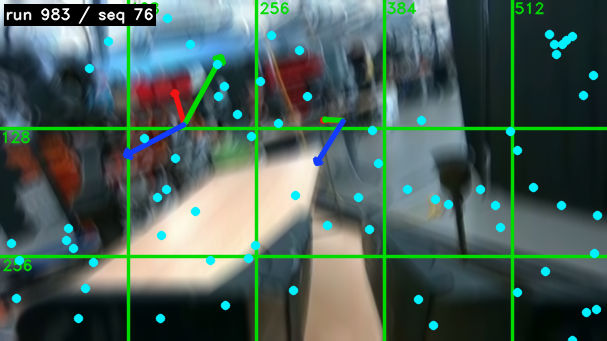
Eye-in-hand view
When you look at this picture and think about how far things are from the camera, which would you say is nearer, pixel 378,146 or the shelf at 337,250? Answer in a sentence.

Between pixel 378,146 and the shelf at 337,250, the one that comes first in depth is the shelf at 337,250.

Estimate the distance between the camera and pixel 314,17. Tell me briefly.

Looking through the camera, pixel 314,17 is about 4.92m away.

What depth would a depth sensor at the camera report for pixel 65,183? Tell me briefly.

From the lens, pixel 65,183 is about 2.41m away.

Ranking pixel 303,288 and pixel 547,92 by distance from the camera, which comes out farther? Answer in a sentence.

In this photo, of pixel 303,288 and pixel 547,92, the more distant one is pixel 547,92.

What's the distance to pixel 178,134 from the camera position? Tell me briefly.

The depth of pixel 178,134 is 2.29m.

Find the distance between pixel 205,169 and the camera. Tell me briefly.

From the lens, pixel 205,169 is about 2.44m away.

